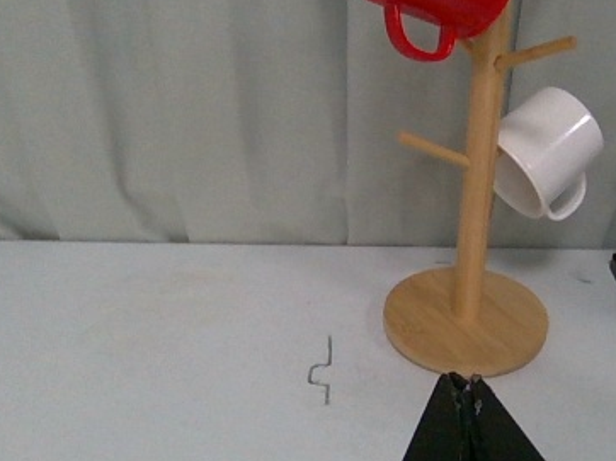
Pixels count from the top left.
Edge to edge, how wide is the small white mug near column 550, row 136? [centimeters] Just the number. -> 6.4
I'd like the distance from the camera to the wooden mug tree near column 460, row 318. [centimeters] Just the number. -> 51.0
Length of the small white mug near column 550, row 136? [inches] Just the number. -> 3.5
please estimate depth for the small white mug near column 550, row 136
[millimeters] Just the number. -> 448
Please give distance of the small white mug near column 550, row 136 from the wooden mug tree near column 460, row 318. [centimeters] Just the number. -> 15.1
